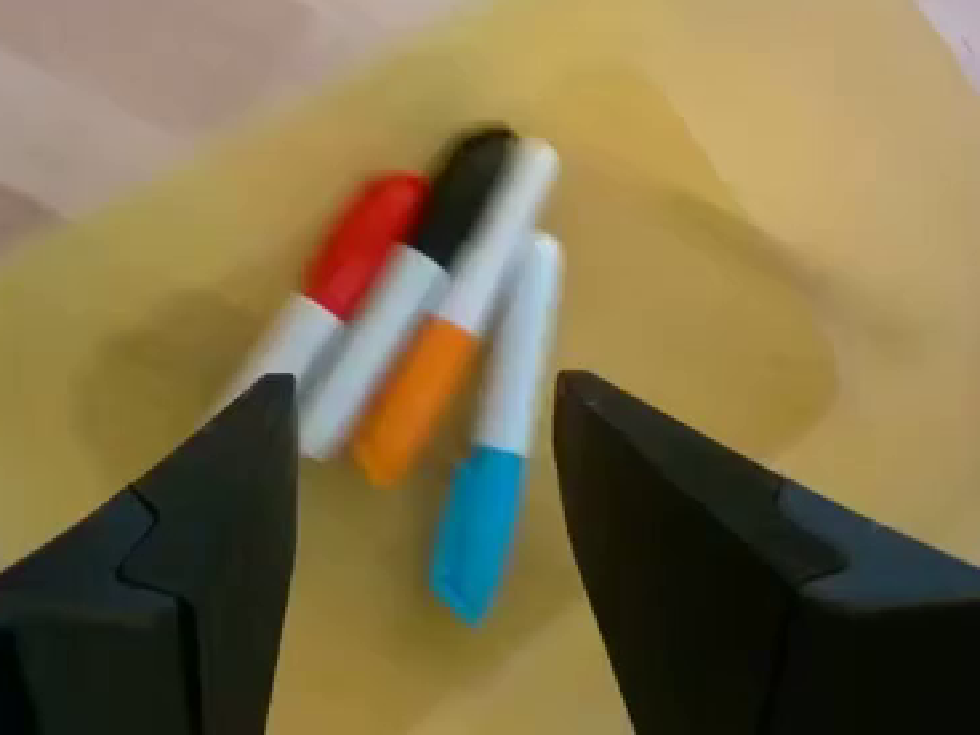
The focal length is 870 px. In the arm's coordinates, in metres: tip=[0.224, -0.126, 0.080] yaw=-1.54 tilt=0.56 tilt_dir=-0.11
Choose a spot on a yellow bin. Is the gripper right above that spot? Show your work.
Yellow bin: pixel (765, 198)
Going straight down, the gripper lands at: (380, 434)
Error right in the image ≈ 0.102 m
Error up in the image ≈ 0.060 m
Image right, in the arm's axes = (cos(yaw), sin(yaw)) = (cos(-1.54), sin(-1.54)) = (0.031, -1.000)
Image up, in the arm's axes = (-sin(yaw), cos(yaw)) = (1.000, 0.031)
Move = error right * image right + error up * image up = 0.102 * (0.031, -1.000) + 0.060 * (1.000, 0.031) = (0.063, -0.100) m
New position = tip + move = (0.224, -0.126) + (0.063, -0.100) = (0.287, -0.226) m
Length of the move = sqrt(0.063^2 + (-0.100)^2) = 0.118 m
Lined up (within 0.02 m)? 0.118 >= 0.02, so no
